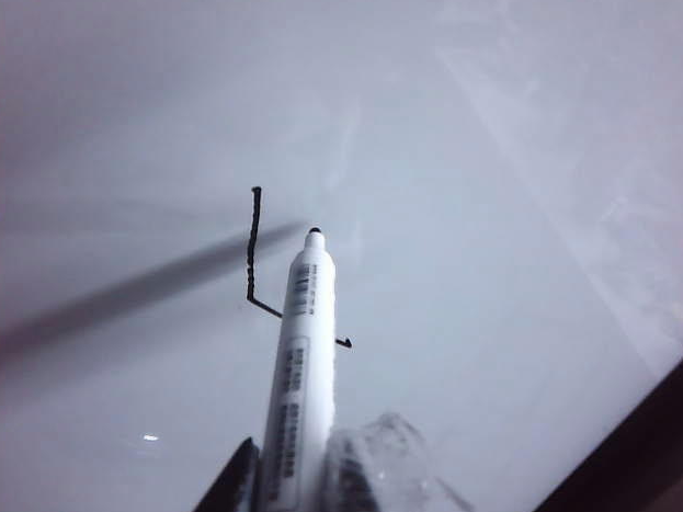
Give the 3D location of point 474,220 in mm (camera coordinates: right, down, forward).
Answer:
(50, -13, 189)

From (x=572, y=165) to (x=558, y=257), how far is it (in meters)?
0.04

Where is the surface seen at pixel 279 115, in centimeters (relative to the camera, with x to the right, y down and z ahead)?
(-2.1, -4.7, 16.6)

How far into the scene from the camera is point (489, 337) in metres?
0.23

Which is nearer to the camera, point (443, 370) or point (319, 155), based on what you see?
point (319, 155)

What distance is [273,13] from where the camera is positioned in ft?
0.48

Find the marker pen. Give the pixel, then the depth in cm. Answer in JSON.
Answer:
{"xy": [303, 367], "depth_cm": 10.1}

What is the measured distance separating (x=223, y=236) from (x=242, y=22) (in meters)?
0.08

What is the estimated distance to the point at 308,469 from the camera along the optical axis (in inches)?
3.29

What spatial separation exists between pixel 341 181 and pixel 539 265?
88 millimetres

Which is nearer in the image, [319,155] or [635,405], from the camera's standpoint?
[319,155]

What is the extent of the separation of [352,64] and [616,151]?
3.72 inches

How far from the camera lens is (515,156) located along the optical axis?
17.3 cm

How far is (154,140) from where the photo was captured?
16.7 cm

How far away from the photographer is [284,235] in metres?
0.19

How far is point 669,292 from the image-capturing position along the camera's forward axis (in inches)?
8.10

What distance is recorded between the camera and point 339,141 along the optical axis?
17.2cm
